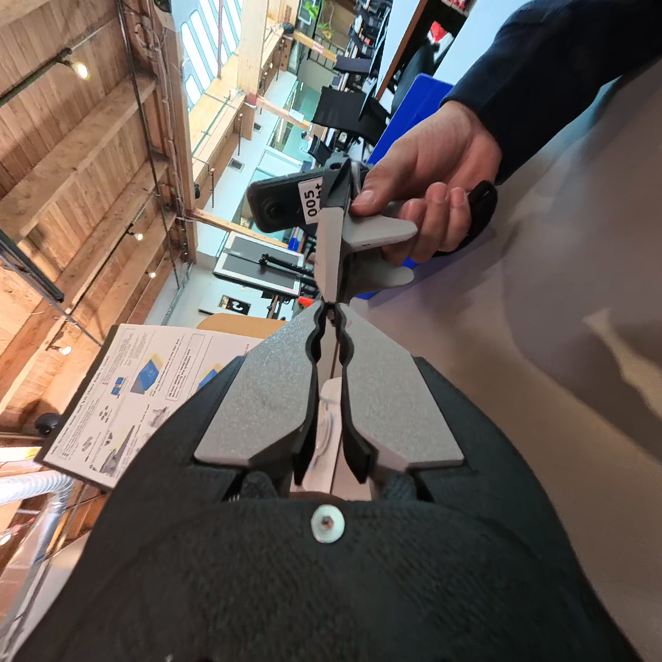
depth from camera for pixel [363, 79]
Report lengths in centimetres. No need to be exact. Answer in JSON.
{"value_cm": 314}

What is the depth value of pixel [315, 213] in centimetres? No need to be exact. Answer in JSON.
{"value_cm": 27}

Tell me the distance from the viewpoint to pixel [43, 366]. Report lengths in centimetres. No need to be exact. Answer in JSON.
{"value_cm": 372}

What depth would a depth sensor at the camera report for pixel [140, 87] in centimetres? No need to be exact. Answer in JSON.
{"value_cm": 356}

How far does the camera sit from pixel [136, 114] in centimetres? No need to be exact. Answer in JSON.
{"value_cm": 395}

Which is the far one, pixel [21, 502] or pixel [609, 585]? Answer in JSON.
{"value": "pixel [21, 502]"}

